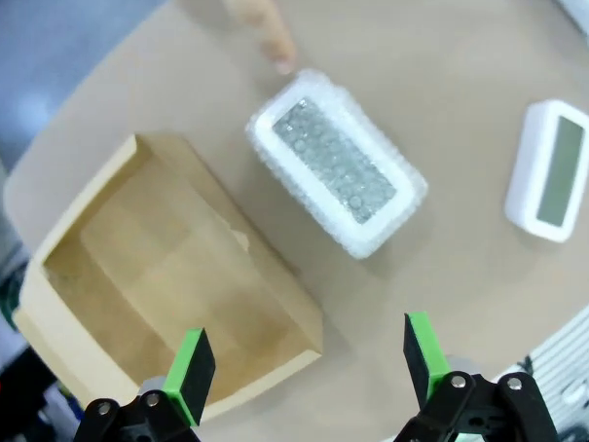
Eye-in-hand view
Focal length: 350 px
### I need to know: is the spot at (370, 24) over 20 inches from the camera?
No.

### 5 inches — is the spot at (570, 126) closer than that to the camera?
No.

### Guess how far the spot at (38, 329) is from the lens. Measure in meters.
It's 0.367 meters away.

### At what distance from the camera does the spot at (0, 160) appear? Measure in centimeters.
It's about 131.1 centimeters away.

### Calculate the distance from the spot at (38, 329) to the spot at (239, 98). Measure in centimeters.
The distance is about 39.0 centimeters.

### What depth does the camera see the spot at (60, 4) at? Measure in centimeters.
It's about 115.0 centimeters away.

